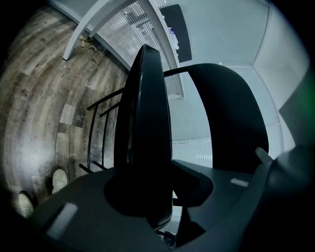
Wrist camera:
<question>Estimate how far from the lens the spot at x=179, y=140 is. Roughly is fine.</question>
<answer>92 cm</answer>
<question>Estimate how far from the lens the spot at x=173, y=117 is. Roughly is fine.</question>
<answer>103 cm</answer>
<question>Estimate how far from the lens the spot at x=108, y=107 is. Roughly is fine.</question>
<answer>68 cm</answer>
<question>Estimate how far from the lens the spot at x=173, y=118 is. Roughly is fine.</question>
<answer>102 cm</answer>
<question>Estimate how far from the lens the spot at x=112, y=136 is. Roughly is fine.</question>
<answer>68 cm</answer>
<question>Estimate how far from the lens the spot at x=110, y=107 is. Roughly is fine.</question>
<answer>70 cm</answer>
